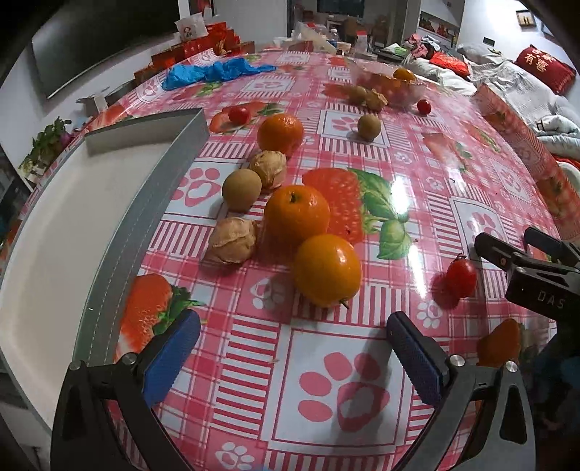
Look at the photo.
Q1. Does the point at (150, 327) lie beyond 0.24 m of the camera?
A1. No

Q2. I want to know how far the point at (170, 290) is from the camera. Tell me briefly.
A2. About 0.120 m.

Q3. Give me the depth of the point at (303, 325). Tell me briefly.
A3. 0.112 m, roughly.

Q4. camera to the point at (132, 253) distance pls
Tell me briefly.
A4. About 0.115 m from the camera.

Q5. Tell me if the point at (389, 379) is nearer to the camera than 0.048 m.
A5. No

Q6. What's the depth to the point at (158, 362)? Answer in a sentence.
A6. The point at (158, 362) sits about 0.066 m away.

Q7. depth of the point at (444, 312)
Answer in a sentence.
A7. It's about 0.112 m away.

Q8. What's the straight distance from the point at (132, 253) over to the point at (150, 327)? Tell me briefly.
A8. Straight line: 0.047 m.

